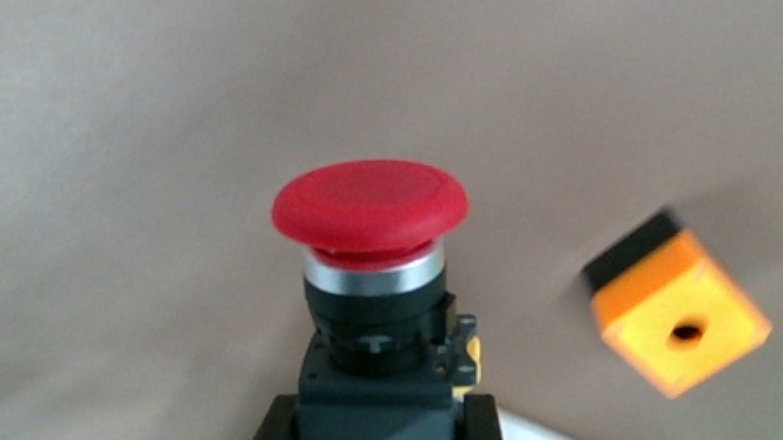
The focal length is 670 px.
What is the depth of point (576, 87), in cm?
39.3
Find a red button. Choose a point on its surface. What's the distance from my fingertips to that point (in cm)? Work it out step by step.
Where the fingertips would meet: at (382, 428), depth ≈ 16.4 cm
Red button: at (366, 213), depth ≈ 13.2 cm
Forward = object depth - fingertip depth = 13.2 - 16.4 = -3.2 cm
Right of the fingertips ≈ -0.1 cm
Down from the fingertips ≈ -5.4 cm
Distance = √(forward² + right² + down²) = √((-3.2)² + (-0.1)² + (-5.4)²) = 6.3 cm
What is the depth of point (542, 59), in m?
0.385
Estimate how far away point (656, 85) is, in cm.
39.3
